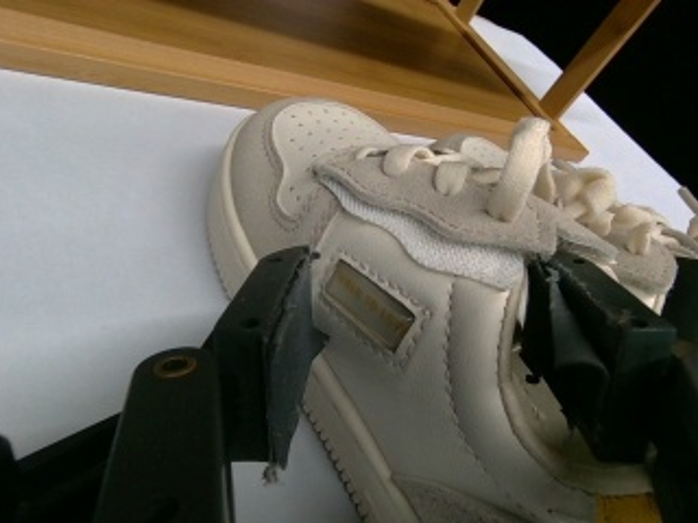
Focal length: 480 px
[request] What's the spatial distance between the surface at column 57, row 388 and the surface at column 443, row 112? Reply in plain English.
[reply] I get 228 mm.
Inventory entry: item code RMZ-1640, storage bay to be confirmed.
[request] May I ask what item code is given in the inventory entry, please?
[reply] RMZ-1640
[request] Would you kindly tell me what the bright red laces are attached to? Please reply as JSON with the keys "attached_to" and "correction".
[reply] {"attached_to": "a shoe", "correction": "The laces are cream or off-white, not bright red."}
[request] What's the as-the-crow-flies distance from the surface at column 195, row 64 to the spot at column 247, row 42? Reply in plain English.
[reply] About 50 mm.
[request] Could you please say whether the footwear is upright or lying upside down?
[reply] It is the right way up, with its sole facing down.
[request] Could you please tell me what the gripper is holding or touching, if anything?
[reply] The gripper's jaws are positioned around the side of a shoe, with one jaw at its opening.
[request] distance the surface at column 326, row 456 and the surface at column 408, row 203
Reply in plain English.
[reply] roughly 58 mm
